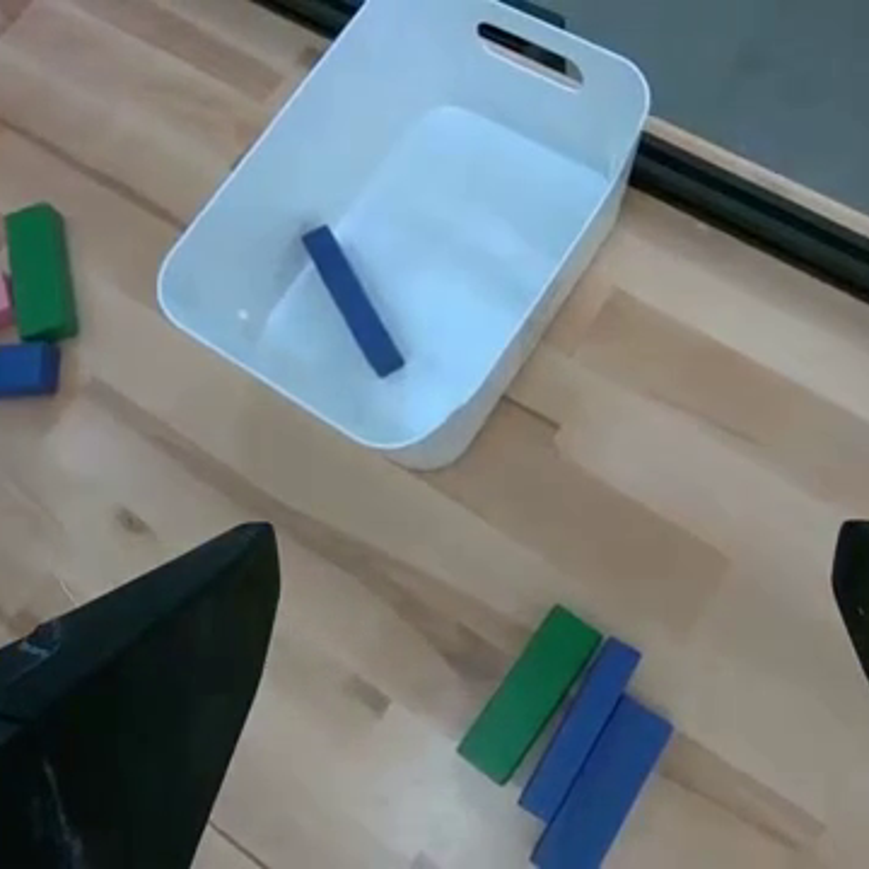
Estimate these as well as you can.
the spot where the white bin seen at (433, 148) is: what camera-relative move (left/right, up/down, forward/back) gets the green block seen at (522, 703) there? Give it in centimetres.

left by 4.4 cm, up by 26.2 cm and forward by 8.7 cm

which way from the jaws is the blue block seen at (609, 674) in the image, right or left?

right

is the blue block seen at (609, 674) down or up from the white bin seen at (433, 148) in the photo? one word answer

down

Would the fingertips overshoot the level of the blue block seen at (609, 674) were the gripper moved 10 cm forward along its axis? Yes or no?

no

